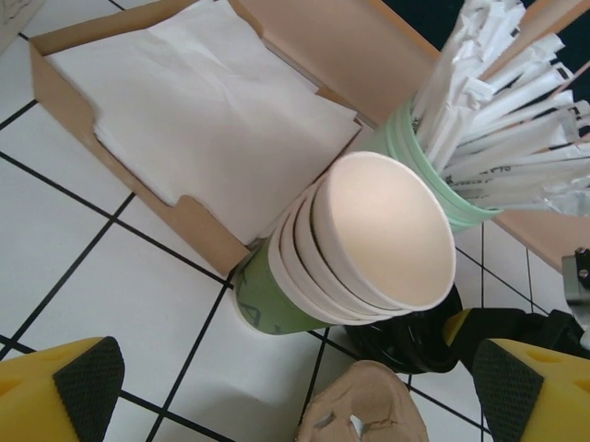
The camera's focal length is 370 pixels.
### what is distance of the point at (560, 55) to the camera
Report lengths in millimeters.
396 millimeters

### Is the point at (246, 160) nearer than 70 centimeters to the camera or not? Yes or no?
Yes

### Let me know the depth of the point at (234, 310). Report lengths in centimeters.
28.9 centimeters

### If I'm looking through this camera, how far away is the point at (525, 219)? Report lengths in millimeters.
561 millimeters

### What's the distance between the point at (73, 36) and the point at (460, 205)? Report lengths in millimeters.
298 millimeters

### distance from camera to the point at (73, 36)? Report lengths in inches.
10.4 inches

